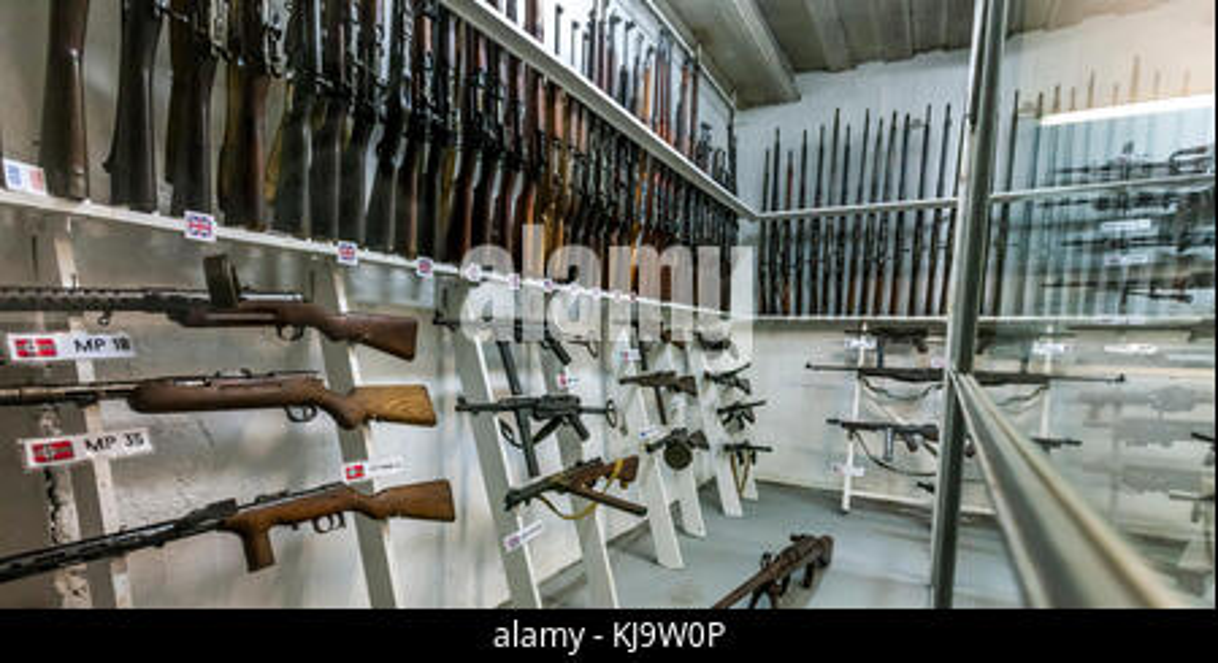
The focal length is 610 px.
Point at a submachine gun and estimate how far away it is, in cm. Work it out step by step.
Location: (545, 415)
Endpoints: (458, 409), (615, 418)
Span in pixels = sqrt((615 - 458)**2 + (418 - 409)**2) = 157 px
Actual span ~ 53.8 cm
Distance from the camera = focal length * actual span / span in pixels = 610 * 53.8 / 157 = 209.0 cm
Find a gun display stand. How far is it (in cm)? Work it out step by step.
Location: (87, 477)
Endpoints: (52, 220), (96, 607)
Span in pixels = sqrt((96 - 52)**2 + (607 - 220)**2) = 389 px
Actual span ~ 75.7 cm
Distance from the camera = focal length * actual span / span in pixels = 610 * 75.7 / 389 = 118.7 cm
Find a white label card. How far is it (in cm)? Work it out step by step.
Location: (82, 447)
Endpoints: (23, 455), (150, 439)
Span in pixels = sqrt((150 - 23)**2 + (455 - 439)**2) = 128 px
Actual span ~ 23.6 cm
Distance from the camera = focal length * actual span / span in pixels = 610 * 23.6 / 128 = 112.5 cm
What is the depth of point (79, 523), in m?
1.208
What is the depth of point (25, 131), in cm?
125.4
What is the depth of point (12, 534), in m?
1.239
